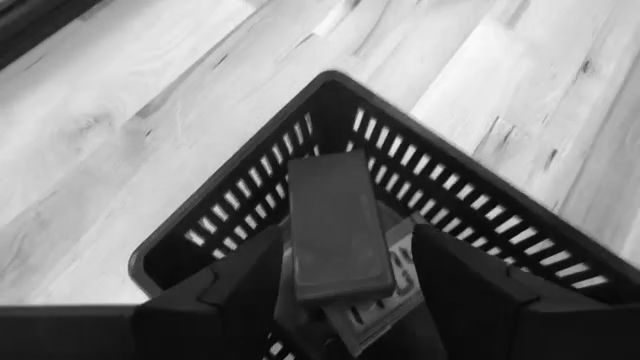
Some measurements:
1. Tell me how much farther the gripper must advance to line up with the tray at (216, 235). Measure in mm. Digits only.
23
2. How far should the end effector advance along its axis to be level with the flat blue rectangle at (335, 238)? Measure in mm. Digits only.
12
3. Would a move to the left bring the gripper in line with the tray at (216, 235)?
yes
